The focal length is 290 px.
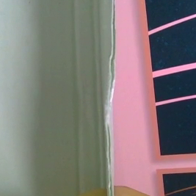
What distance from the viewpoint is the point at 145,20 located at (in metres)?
0.464

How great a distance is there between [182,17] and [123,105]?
180 millimetres

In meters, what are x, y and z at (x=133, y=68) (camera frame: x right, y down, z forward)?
(0.062, -0.051, 0.495)

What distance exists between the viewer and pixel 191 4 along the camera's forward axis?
1.461 ft

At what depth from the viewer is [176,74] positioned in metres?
0.491

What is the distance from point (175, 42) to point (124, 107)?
0.144m

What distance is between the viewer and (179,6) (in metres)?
0.449

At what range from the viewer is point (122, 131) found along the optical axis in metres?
0.545

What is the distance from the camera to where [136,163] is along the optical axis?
1.863ft

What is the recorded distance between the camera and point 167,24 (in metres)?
0.462

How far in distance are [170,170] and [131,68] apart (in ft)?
0.729

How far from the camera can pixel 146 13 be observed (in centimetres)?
45.9

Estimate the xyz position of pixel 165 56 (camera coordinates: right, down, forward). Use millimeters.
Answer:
(113, -69, 482)

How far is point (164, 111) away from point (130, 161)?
12.2 cm

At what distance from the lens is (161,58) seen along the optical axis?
0.484 m

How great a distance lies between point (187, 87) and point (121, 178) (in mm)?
227

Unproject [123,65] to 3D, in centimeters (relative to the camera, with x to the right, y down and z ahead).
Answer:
(4.3, -5.5, 49.4)
